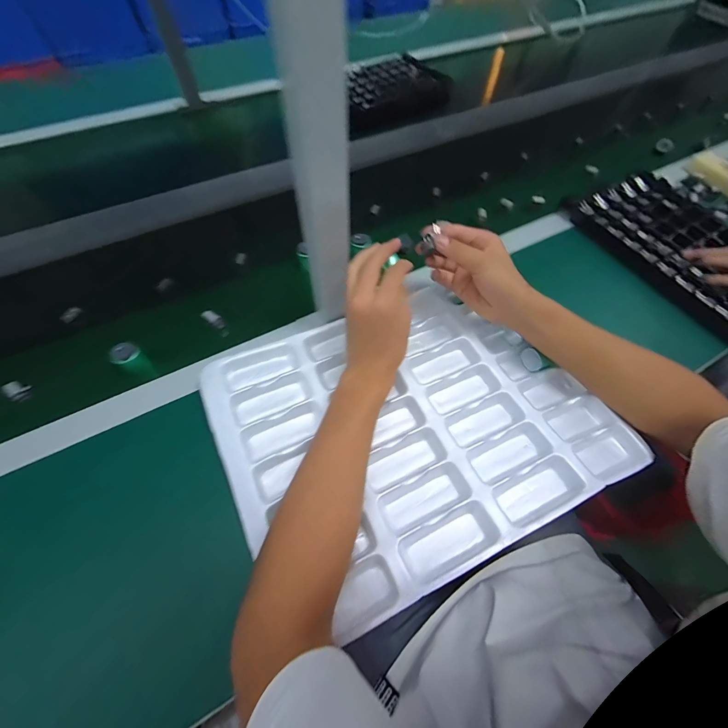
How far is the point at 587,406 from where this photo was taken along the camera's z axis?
406mm

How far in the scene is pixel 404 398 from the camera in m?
0.389

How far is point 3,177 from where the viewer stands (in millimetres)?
682

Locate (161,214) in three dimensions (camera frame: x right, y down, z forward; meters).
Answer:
(-0.367, -0.272, 0.582)

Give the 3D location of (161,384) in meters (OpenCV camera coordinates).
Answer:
(-0.259, 0.027, 0.411)

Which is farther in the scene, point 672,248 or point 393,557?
point 672,248

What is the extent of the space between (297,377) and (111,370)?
9.82 inches

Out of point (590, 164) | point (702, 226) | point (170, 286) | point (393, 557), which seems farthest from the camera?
point (590, 164)

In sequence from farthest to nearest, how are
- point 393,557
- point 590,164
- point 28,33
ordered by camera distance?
point 28,33 > point 590,164 > point 393,557

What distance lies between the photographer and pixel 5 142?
66.1 centimetres

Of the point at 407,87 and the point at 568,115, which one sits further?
the point at 407,87

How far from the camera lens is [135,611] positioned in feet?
1.353

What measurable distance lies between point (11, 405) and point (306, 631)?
0.429 meters

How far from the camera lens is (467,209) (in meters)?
0.585

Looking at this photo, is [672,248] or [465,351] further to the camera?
[672,248]

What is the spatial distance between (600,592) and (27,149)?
1273 millimetres

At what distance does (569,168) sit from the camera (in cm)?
65.3

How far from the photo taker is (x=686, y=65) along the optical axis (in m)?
1.015

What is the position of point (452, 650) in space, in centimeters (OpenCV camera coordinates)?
(10.4, 33.8, 37.9)

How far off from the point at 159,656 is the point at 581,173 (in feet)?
3.557

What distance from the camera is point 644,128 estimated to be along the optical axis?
2.554ft

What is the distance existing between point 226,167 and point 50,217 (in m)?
0.421

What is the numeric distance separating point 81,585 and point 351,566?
0.329 m
